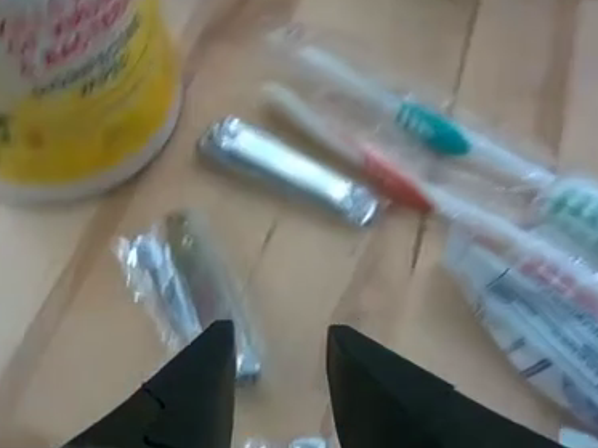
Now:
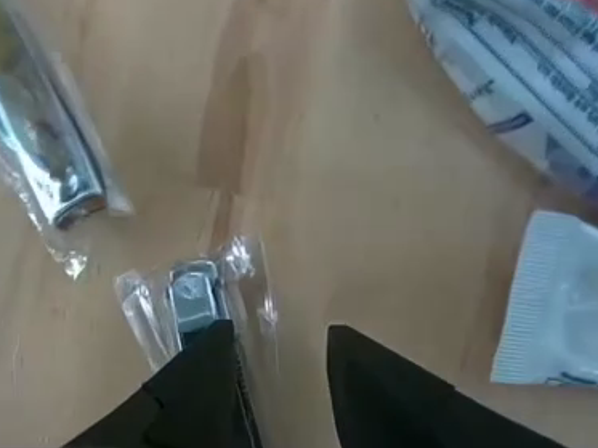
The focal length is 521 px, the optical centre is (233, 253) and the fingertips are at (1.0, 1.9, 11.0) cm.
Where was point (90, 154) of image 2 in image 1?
[250, 346]
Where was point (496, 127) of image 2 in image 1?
[526, 372]
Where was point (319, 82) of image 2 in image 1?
[404, 332]
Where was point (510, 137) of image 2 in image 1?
[537, 378]
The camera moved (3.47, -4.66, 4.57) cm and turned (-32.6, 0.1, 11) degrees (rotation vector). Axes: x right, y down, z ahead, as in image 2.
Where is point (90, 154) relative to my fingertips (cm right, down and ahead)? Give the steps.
In image 1: (250, 346)
Lens distortion: small
Corrected for the turn = (250, 346) rotated by (32.6, -0.1, -11) degrees = (238, 34)
Parallax in x = 238 - 90 = 148 px
Pixels from centre = 238 - 233 = 5 px
Depth = (focal length * move right - pixels from centre * move ahead) / parallax = (521 * 3.47 - 5 * 4.57) / 148 = (1807.87 - 22.85) / 148 = 1785.02 / 148 = 12.1 cm
Right of the camera = (x - centre x) * depth / focal length = (90 - 233) * 12.1 / 521 = -3.3 cm
Down from the camera = (y - centre y) * depth / focal length = (154 - 253) * 12.1 / 521 = -2.3 cm
Offset = (right, down, depth) - fingertips = (-3.3, -2.3, 12.1) - (1.0, 1.9, 11.0) = (-4.3, -4.2, 1.1) cm
Between the fingers? no
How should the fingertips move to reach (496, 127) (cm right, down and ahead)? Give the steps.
In image 1: (526, 372)
Lens distortion: small
Corrected for the turn = (526, 372) rotated by (32.6, -0.1, -11) degrees = (533, 3)
Parallax in y = 3 - 127 = -124 px
Pixels from centre = 3 - 253 = -250 px
Depth = (focal length * move down - pixels from centre * move ahead) / parallax = (521 * (-4.66) - (-250) * 4.57) / (-124) = (-2427.86 - (-1142.5)) / (-124) = -1285.36 / (-124) = 10.4 cm
Right of the camera = (x - centre x) * depth / focal length = (496 - 233) * 10.4 / 521 = 5.2 cm
Down from the camera = (y - centre y) * depth / focal length = (127 - 253) * 10.4 / 521 = -2.5 cm
Offset = (right, down, depth) - fingertips = (5.2, -2.5, 10.4) - (1.0, 1.9, 11.0) = (4.2, -4.4, -0.6) cm
Between the fingers? no
